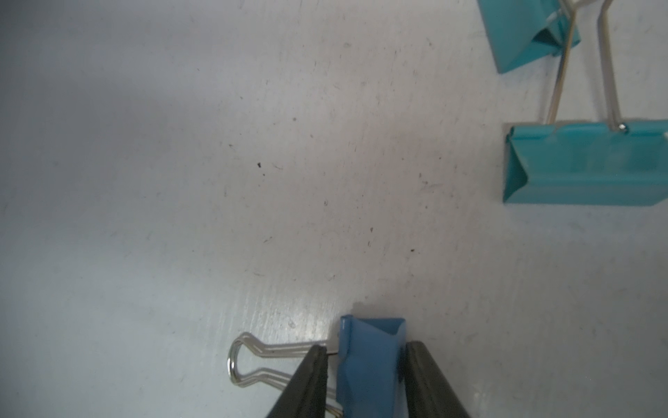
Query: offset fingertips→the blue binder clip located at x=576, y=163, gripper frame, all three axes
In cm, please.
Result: 7.2 cm right, 6.8 cm up and 1.7 cm forward.
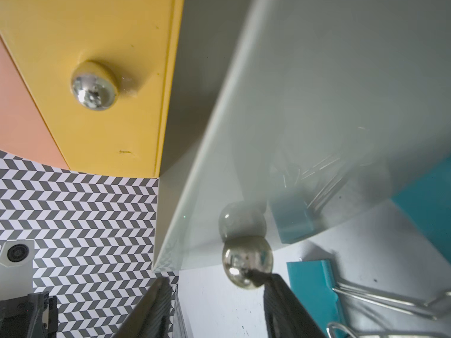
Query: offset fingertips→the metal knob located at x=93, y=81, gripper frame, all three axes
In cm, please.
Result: 5.1 cm left, 8.0 cm up and 3.0 cm forward.
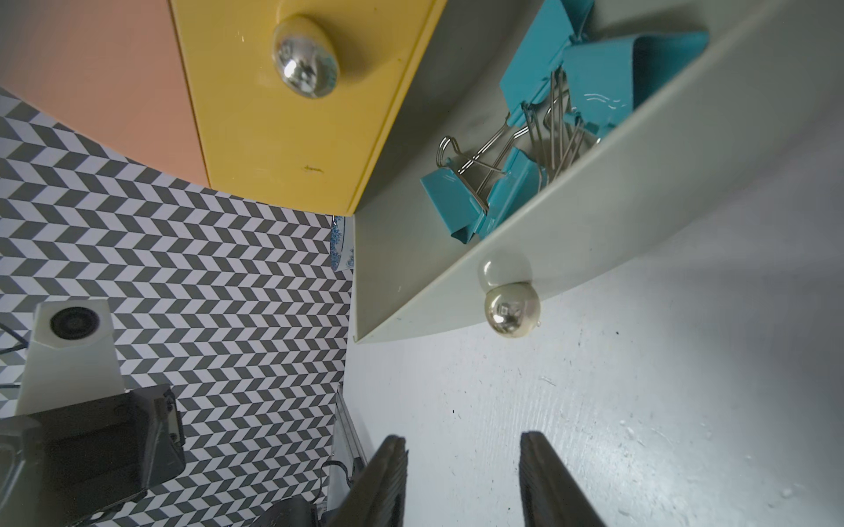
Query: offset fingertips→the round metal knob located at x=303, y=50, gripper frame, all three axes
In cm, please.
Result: 4.8 cm left, 10.5 cm up and 5.2 cm forward.
